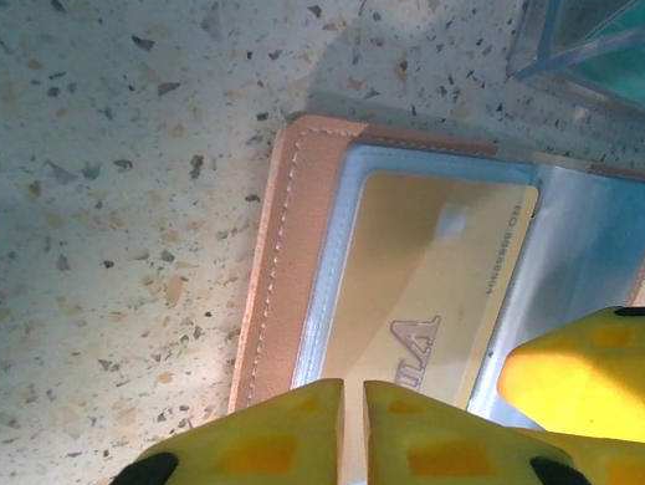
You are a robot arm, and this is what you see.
* **straight-line distance the card holder at 275,254 to the speckled table at 98,117 (m):** 0.04
* **straight-line distance the spot at 10,128 to the flat gold card at 434,266 (m):** 0.09
* **straight-line distance the spot at 188,399 to the spot at 490,457 (m):** 0.07
* **straight-line distance the spot at 229,202 to the spot at 174,29 (m):** 0.03
